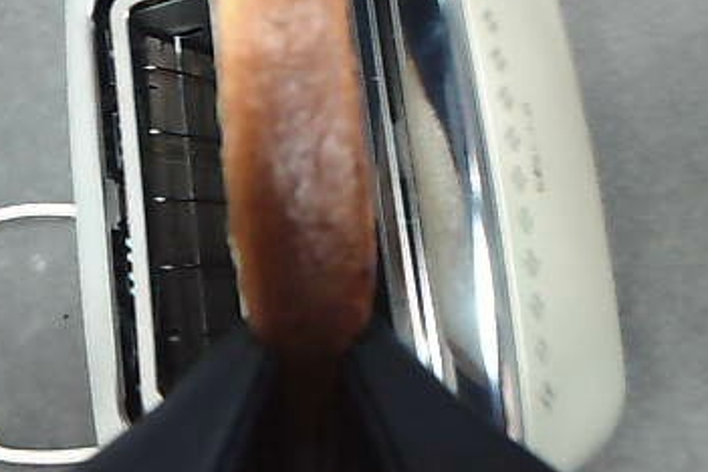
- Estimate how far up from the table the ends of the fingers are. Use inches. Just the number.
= 12.6
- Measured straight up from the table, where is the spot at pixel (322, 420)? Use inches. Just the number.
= 13.2
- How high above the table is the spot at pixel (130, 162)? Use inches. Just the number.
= 7.1
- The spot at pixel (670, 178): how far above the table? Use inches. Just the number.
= 0.0
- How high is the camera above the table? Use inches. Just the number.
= 17.2
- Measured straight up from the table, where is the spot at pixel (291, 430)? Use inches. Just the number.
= 13.3
